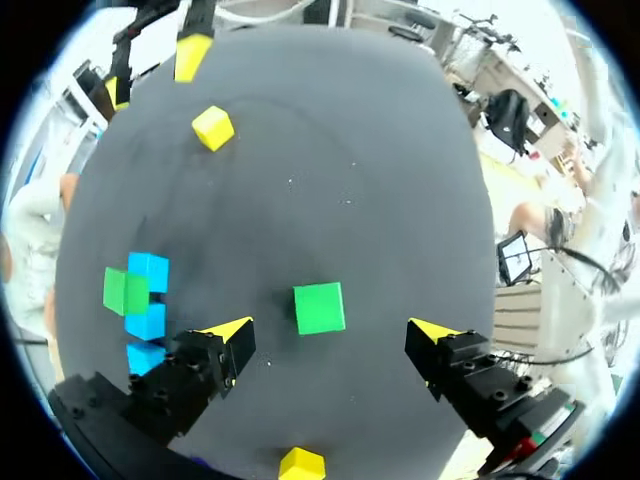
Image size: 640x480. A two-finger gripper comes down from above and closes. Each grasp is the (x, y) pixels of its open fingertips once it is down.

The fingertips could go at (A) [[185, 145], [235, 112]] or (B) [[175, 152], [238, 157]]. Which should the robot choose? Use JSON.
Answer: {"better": "A", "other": "slips"}

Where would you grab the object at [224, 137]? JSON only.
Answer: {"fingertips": [[194, 147], [235, 119]]}

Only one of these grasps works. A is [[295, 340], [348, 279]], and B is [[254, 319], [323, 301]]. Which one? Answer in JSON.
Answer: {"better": "A", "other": "finger_hits_object"}

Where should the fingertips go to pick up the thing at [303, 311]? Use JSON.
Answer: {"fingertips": [[282, 308], [353, 303]]}

